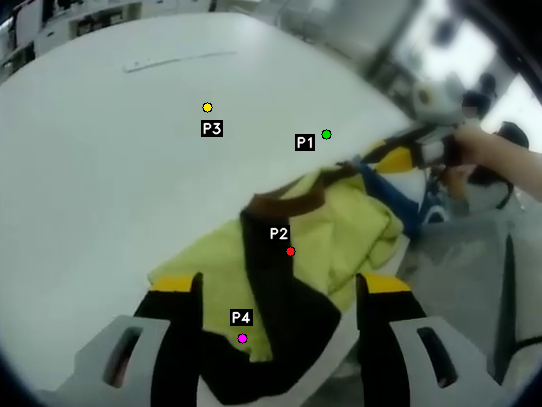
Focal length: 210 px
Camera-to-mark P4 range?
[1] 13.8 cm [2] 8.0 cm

1

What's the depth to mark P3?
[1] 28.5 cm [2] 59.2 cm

1

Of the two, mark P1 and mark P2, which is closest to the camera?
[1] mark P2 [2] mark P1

1

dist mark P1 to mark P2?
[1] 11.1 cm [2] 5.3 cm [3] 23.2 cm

3

